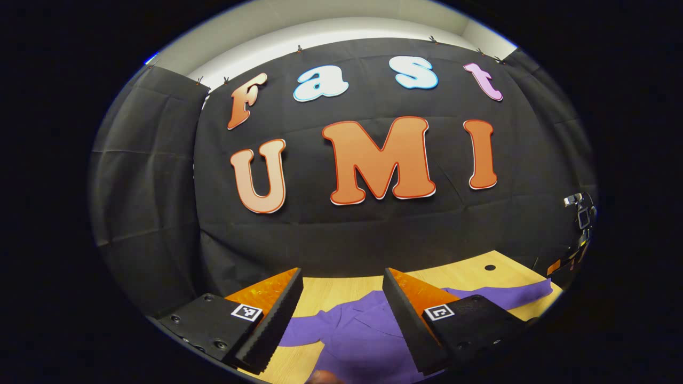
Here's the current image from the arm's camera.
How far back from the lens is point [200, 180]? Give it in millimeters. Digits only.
737

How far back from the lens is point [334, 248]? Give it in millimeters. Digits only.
693

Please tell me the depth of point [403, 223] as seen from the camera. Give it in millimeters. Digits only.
625

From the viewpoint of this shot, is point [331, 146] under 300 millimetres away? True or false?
false

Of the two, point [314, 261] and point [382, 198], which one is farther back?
point [314, 261]

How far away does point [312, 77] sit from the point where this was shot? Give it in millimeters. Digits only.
599

